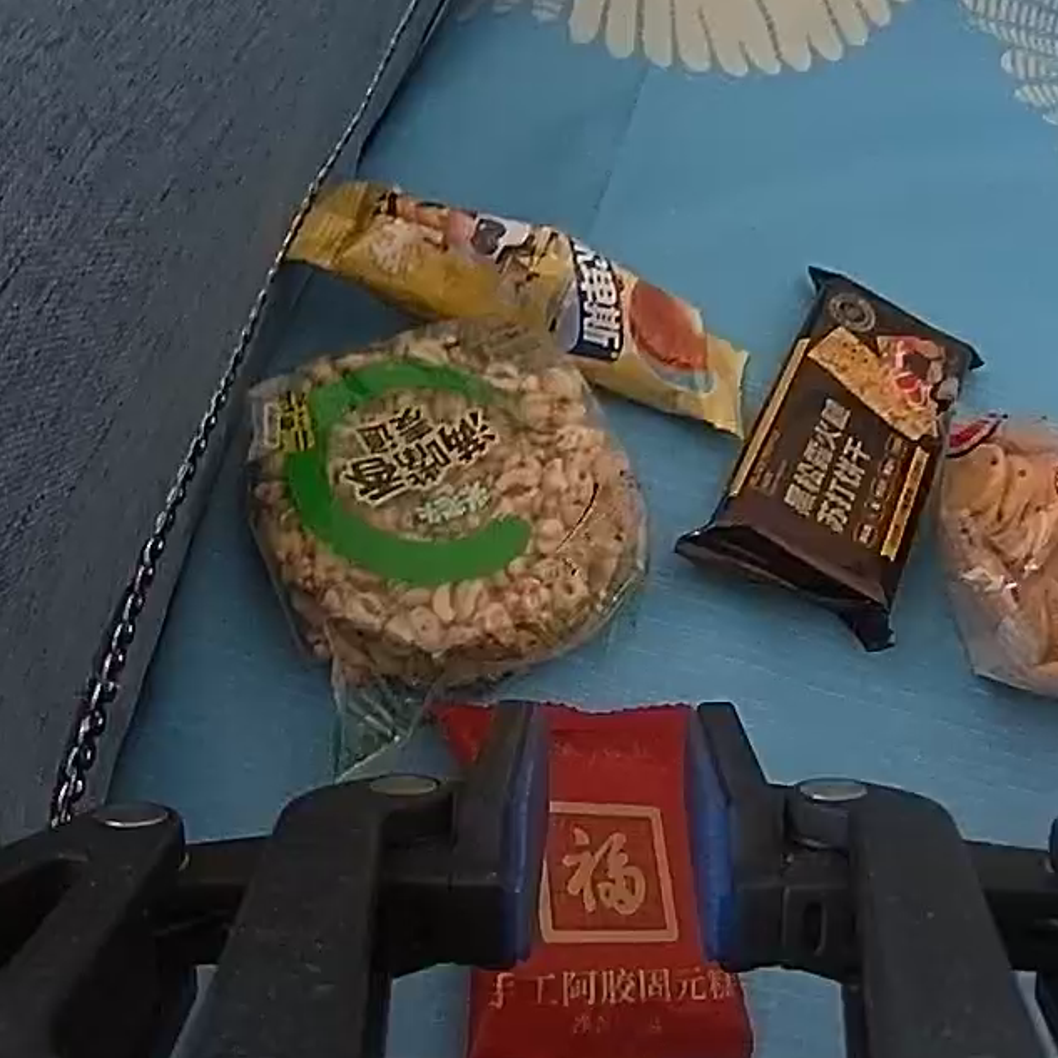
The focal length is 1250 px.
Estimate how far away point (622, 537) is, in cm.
25.9
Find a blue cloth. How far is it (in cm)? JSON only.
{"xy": [829, 119], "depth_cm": 41.3}
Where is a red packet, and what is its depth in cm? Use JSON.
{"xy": [607, 921], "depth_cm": 21.6}
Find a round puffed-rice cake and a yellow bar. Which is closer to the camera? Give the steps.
Round puffed-rice cake: pixel (445, 523), depth ≈ 24.9 cm
Yellow bar: pixel (520, 295), depth ≈ 29.2 cm
Comparison: 24.9 < 29.2
Closer: round puffed-rice cake
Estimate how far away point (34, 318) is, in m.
0.14
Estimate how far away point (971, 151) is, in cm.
42.6
